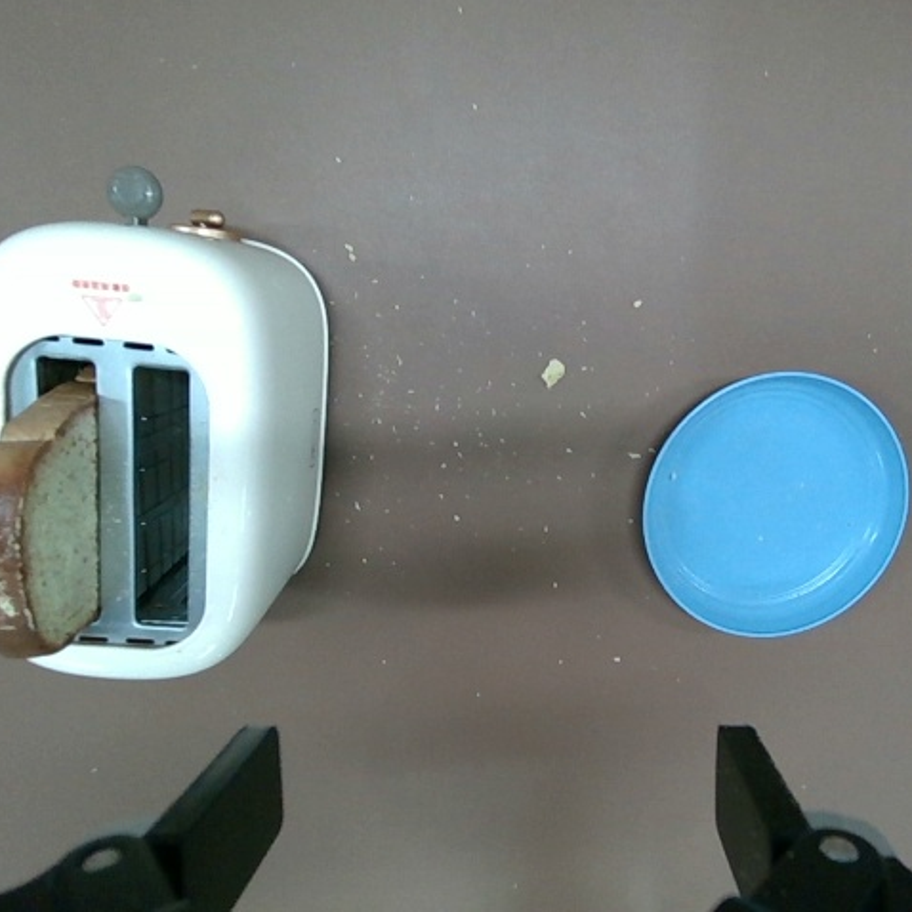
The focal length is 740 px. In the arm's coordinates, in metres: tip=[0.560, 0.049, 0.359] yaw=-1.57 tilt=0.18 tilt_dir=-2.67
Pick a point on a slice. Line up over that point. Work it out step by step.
Slice: at (31, 493)
Spot straight below the gripper: (489, 422)
Gap right in the picture ≈ -0.180 m
Gap up in the picture ≈ 0.022 m, ignoring height (the point only appears below the landing spot because of the viewpoint)
Picture right, in the arm's axes = (cos(yaw), sin(yaw)) = (cos(-1.57), sin(-1.57)) = (0.001, -1.000)
Picture up, in the arm's axes = (-sin(yaw), cos(yaw)) = (1.000, 0.001)
Move = gap right · picture right + gap up · picture up = -0.180 · (0.001, -1.000) + 0.022 · (1.000, 0.001) = (0.022, 0.180) m
Goal = tip + move = (0.560, 0.049) + (0.022, 0.180) = (0.582, 0.229) m
Distance to move = √(0.022² + 0.180²) = 0.181 m
Lined up before moving (within 0.02 m)? 0.181 ≥ 0.02, so no
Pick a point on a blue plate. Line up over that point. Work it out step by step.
Blue plate: at (777, 497)
Spot straight below the gripper: (489, 422)
Gap right in the picture ≈ 0.211 m
Gap up in the picture ≈ -0.064 m
Picture right, in the arm's axes = (cos(yaw), sin(yaw)) = (cos(-1.57), sin(-1.57)) = (0.001, -1.000)
Picture up, in the arm's axes = (-sin(yaw), cos(yaw)) = (1.000, 0.001)
Move = gap right · picture right + gap up · picture up = 0.211 · (0.001, -1.000) + (-0.064) · (1.000, 0.001) = (-0.064, -0.211) m
Goal = tip + move = (0.560, 0.049) + (-0.064, -0.211) = (0.496, -0.162) m
Distance to move = √((-0.064)² + (-0.211)²) = 0.220 m
Lined up before moving (within 0.02 m)? 0.220 ≥ 0.02, so no
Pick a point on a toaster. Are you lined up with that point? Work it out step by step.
Toaster: at (195, 321)
Spot straight below the gripper: (489, 422)
Gap right in the picture ≈ -0.131 m
Gap up in the picture ≈ 0.083 m
Picture right, in the arm's axes = (cos(yaw), sin(yaw)) = (cos(-1.57), sin(-1.57)) = (0.001, -1.000)
Picture up, in the arm's axes = (-sin(yaw), cos(yaw)) = (1.000, 0.001)
Move = gap right · picture right + gap up · picture up = -0.131 · (0.001, -1.000) + 0.083 · (1.000, 0.001) = (0.083, 0.131) m
Goal = tip + move = (0.560, 0.049) + (0.083, 0.131) = (0.643, 0.180) m
Distance to move = √(0.083² + 0.131²) = 0.155 m
Lined up (within 0.02 m)? 0.155 ≥ 0.02, so no
